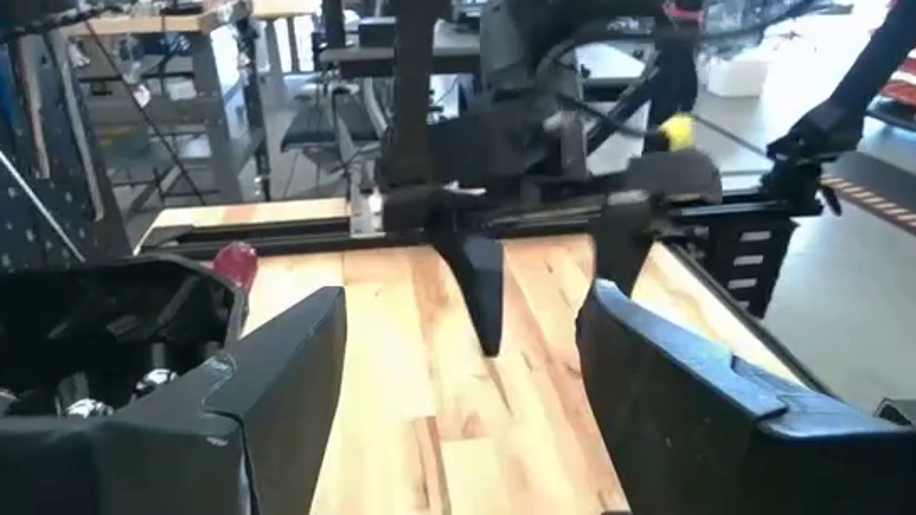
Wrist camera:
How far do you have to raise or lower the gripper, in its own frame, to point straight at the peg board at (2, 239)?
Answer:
4.6 centimetres down
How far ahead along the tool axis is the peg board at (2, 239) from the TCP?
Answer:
around 14.9 centimetres
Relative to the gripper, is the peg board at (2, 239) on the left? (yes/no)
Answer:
yes
